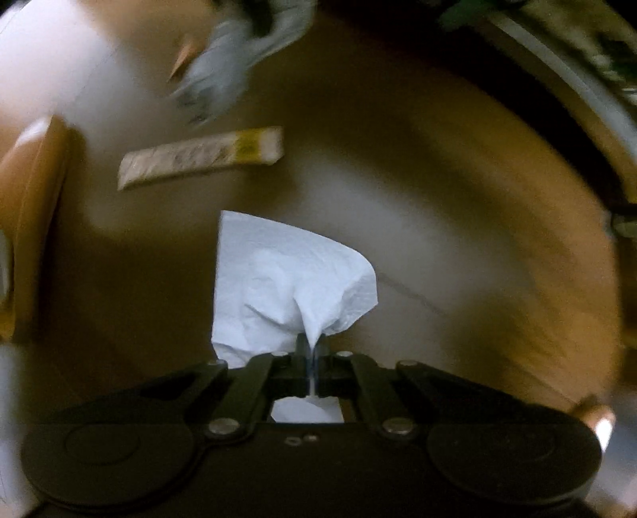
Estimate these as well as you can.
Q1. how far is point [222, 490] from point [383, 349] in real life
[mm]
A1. The distance of point [383, 349] from point [222, 490] is about 201 mm.

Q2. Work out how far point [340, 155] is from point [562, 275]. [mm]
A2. Between point [340, 155] and point [562, 275], the distance is 253 mm.

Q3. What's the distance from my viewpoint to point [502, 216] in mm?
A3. From where the picture was taken, point [502, 216] is about 227 mm away.

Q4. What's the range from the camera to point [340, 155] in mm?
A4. Point [340, 155] appears at a camera distance of 228 mm.

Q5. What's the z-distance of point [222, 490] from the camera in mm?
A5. Looking through the camera, point [222, 490] is about 38 mm away.

